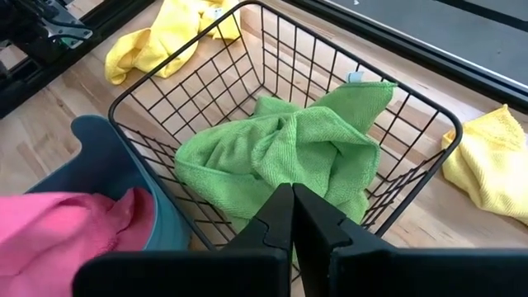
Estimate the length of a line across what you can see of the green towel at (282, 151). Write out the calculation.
True span ≈ 21.2 cm
Endpoints: (175, 159), (380, 145)
Apparent span = √((380 - 175)² + (159 - 145)²) = 205 px
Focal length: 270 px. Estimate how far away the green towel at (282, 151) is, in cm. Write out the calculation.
Depth = focal length · true span / apparent span = 270 · 21.2 / 205 = 27.9 cm
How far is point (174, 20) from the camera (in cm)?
45.3
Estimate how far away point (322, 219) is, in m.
0.072
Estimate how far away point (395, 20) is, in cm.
157.0
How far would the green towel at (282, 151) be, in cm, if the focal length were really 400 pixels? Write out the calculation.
Depth = focal length · true span / apparent span = 400 · 21.2 / 205 = 41.4 cm
